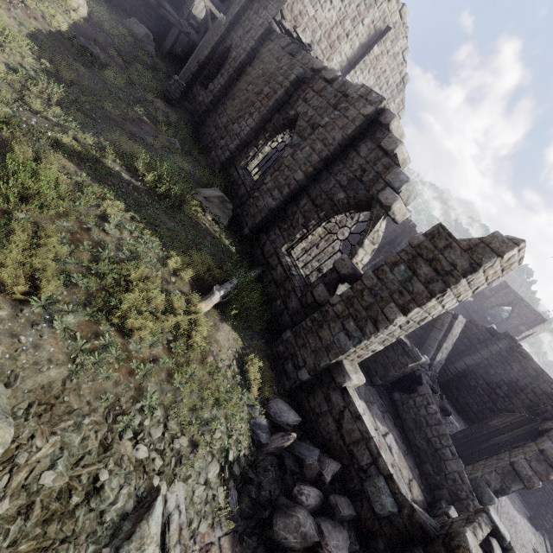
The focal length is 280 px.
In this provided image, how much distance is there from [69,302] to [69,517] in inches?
101

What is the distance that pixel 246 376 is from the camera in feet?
20.4

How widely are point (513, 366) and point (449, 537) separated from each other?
65.4 feet

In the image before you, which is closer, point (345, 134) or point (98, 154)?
point (98, 154)

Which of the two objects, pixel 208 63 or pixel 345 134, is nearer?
pixel 345 134

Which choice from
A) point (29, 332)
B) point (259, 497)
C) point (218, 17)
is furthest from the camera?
point (218, 17)

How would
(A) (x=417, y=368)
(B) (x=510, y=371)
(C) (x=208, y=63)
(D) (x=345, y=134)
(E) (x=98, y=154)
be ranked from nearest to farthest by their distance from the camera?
(E) (x=98, y=154)
(D) (x=345, y=134)
(A) (x=417, y=368)
(C) (x=208, y=63)
(B) (x=510, y=371)

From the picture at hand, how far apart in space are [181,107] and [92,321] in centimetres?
1488

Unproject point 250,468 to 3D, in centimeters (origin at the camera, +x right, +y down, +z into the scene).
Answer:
(-48, 352, 506)

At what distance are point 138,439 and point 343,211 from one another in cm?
732

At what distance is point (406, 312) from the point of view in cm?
585

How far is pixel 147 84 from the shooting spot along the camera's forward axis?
1342 centimetres

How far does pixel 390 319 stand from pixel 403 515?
3.61 meters

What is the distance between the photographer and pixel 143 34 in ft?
52.4

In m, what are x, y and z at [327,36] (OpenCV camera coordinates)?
(2.74, -12.99, 14.98)

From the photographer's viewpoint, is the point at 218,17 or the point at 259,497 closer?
the point at 259,497

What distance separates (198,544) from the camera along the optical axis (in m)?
3.78

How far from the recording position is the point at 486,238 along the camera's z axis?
5332 mm

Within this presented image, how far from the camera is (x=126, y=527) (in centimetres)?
323

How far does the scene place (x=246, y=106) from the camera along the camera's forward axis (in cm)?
1317

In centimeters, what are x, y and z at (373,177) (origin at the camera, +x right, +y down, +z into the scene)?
(270, -275, 768)

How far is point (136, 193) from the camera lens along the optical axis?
23.2 ft

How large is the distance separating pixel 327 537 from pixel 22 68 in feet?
45.2
